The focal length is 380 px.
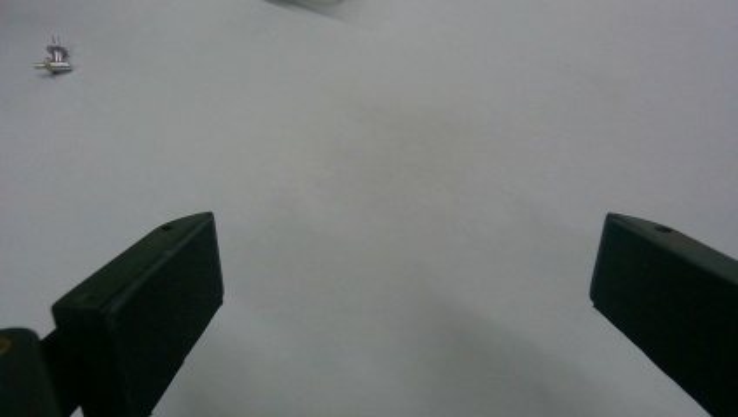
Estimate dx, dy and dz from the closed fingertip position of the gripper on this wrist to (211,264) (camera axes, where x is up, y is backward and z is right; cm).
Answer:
(-0.6, 2.6, -4.5)

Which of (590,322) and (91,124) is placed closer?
(590,322)

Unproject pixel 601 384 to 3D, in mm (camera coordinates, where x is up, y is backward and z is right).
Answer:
(-63, -133, 82)

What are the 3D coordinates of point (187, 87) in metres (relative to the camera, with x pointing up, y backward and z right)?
(0.065, -0.203, -0.098)

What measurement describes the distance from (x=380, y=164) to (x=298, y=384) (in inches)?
3.87

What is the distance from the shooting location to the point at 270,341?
143 millimetres

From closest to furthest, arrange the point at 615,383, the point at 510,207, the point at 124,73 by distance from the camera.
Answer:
1. the point at 615,383
2. the point at 510,207
3. the point at 124,73

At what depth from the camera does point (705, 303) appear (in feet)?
0.21

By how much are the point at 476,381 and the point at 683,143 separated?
0.15 metres

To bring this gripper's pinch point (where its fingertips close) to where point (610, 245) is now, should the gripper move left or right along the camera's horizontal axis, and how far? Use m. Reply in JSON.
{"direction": "right", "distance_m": 0.046}

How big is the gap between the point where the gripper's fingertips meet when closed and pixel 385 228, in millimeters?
49

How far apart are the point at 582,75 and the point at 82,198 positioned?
25.3 centimetres

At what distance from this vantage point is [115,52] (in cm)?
21.8

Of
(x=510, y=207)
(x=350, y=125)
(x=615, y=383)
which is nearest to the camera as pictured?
(x=615, y=383)

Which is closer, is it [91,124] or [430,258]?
[430,258]

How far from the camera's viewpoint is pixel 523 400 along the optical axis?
0.13m

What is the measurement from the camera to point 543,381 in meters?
0.13

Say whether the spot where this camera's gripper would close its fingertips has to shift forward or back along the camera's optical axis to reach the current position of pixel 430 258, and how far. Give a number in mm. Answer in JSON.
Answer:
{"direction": "forward", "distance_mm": 43}

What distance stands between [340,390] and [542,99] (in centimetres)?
16.4

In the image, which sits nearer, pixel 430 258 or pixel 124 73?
pixel 430 258

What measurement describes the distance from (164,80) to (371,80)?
113 millimetres

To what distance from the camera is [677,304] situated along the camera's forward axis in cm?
7.0

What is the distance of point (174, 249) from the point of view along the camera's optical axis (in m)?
0.07

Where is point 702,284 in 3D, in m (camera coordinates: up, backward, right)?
(-0.013, -0.065, 0.058)

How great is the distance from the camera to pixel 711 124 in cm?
17.9

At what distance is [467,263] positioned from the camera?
0.15 metres

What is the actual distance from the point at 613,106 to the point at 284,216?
0.551 ft
